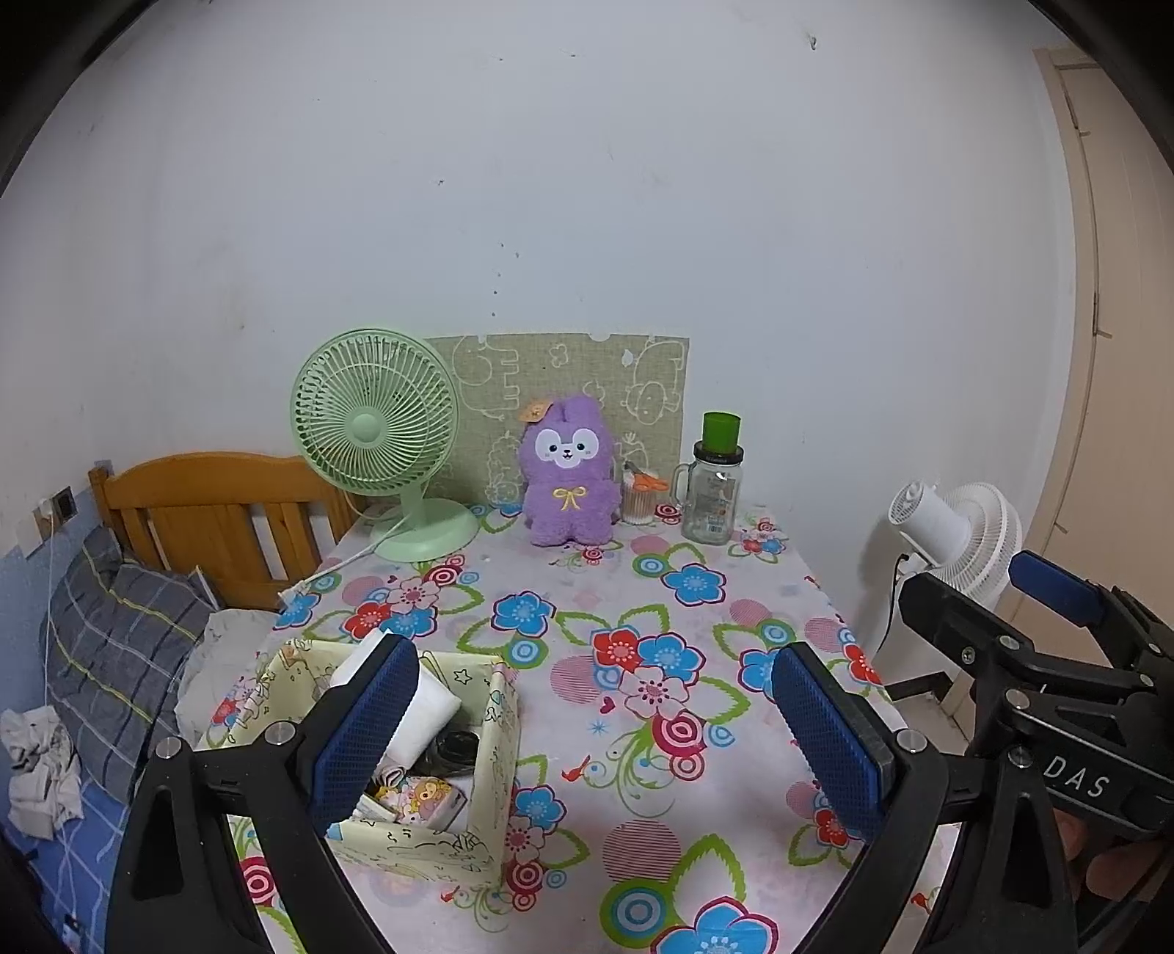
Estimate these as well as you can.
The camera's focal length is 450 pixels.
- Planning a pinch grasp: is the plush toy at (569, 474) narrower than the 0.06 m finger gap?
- No
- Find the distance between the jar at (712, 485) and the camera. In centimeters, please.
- Approximately 61.8 cm
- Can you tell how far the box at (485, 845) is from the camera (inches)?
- Approximately 7.9 in
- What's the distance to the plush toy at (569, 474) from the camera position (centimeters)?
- Approximately 62.9 cm
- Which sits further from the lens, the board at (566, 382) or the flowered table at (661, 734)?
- The board
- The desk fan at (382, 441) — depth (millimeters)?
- Approximately 482 mm
